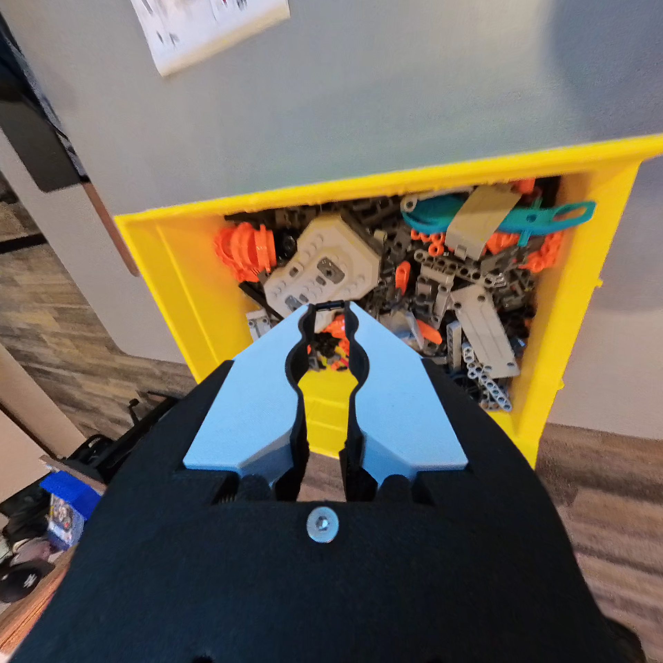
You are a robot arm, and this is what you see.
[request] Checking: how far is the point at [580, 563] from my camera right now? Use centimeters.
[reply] 137.9 cm
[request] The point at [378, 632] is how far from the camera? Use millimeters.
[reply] 39 mm
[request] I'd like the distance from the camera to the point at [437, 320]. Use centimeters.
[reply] 21.8 cm
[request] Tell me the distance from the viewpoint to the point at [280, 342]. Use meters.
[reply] 0.104 m
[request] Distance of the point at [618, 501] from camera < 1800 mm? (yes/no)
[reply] yes
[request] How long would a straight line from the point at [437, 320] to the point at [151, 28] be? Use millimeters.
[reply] 313 mm
